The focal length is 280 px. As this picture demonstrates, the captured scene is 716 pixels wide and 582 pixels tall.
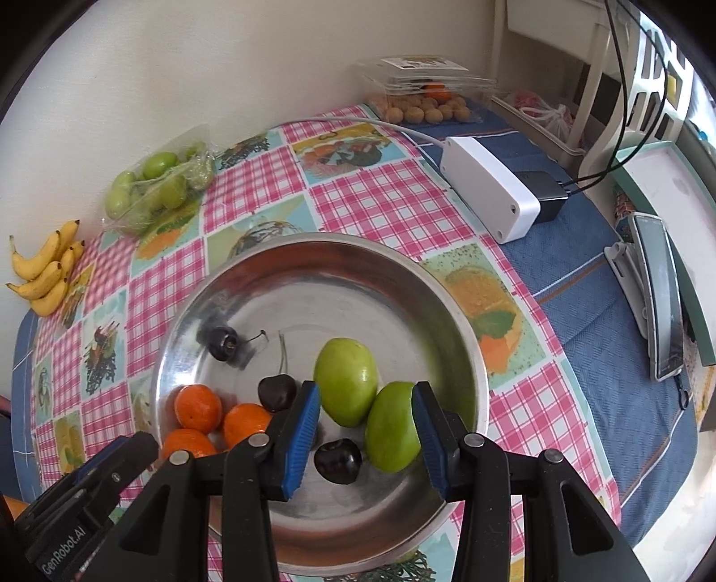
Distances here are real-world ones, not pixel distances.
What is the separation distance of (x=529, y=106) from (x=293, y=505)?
1.980 ft

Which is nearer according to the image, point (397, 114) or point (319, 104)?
point (397, 114)

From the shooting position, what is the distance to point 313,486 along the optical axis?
156 millimetres

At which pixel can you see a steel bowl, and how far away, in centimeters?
(465, 358), 15.3 centimeters

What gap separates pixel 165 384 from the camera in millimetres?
166

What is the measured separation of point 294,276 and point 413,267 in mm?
93

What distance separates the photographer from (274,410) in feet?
0.53

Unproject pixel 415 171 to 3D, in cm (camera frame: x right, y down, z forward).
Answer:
(5.5, -15.3, 26.1)

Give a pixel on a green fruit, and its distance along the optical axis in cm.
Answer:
(393, 428), 13.9 cm

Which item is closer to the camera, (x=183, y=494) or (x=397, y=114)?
(x=183, y=494)

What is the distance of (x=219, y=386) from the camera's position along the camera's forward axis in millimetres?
189

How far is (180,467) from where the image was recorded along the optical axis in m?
0.06

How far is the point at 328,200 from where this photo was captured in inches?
9.96

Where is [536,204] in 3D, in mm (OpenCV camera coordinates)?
(142, -91, 179)

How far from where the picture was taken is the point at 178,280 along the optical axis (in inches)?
9.27

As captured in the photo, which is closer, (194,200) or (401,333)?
(401,333)

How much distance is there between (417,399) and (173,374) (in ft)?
0.60

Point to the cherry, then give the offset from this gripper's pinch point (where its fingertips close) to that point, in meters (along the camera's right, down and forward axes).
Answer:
(338,461), offset (-0.015, 0.047, 0.012)

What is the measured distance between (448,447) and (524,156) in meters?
0.37

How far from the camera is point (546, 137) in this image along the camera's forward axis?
0.29 metres
